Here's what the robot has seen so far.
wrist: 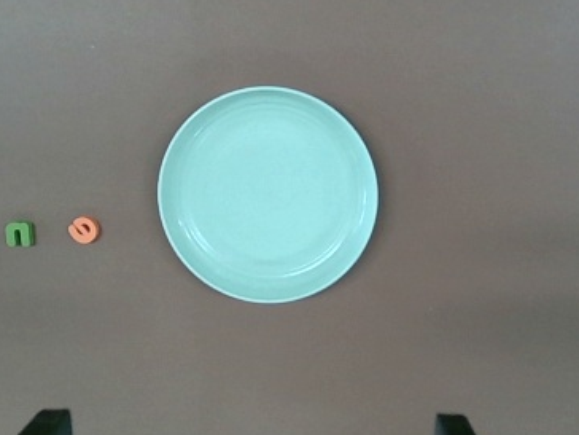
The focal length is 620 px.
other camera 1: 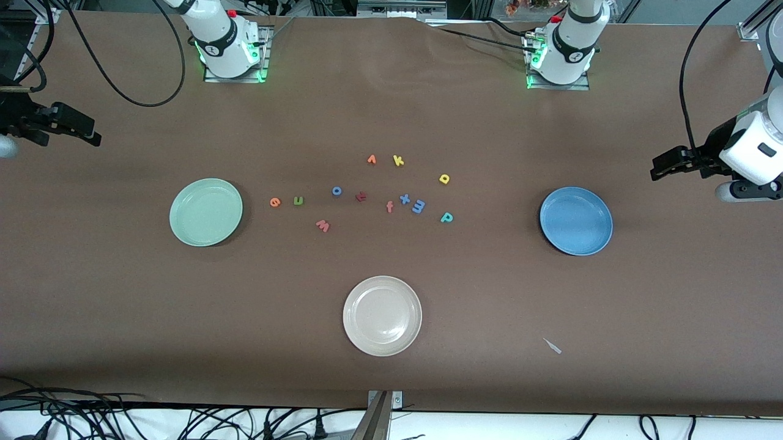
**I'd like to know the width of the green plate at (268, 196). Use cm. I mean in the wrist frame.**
20.0 centimetres

